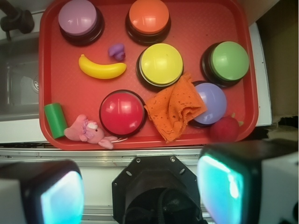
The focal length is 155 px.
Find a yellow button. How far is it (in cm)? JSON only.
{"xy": [161, 64], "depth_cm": 26.5}
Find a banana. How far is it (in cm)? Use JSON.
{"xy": [102, 69], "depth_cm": 27.1}
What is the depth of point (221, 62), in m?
0.27
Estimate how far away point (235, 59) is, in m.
0.27
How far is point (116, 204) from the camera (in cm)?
25.4
